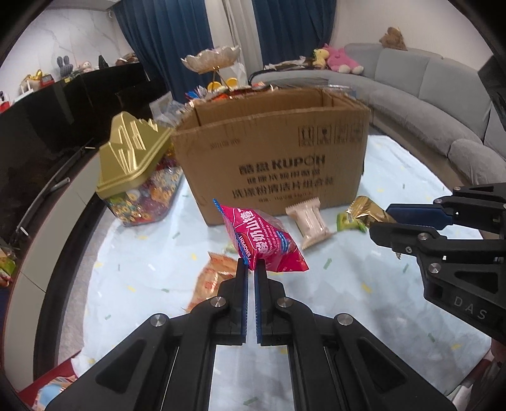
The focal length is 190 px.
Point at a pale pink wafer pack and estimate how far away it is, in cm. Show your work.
Position in the image: (311, 226)
Endpoints: (300, 202), (319, 242)
Size in pixels = √((319 − 300)² + (242 − 202)²) = 44 px
Real size ≈ 5.7 cm
Distance from the camera = focal length × real size / size in pixels = 190 × 5.7 / 44 = 24.6 cm
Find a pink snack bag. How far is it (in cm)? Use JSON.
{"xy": [264, 242], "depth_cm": 11.7}
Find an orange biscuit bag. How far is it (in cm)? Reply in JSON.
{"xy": [212, 280], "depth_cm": 18.7}
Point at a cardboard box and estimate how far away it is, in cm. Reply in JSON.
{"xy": [272, 164], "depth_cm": 21.8}
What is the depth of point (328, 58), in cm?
170.7
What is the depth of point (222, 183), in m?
0.233
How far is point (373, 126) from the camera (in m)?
1.108
